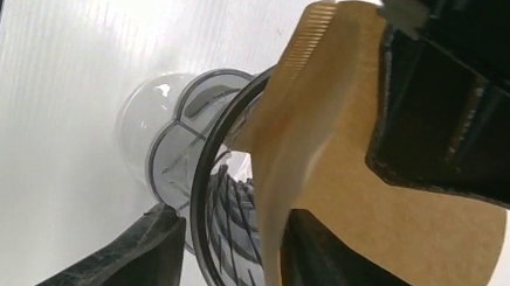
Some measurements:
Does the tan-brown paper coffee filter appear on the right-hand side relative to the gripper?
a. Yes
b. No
a. Yes
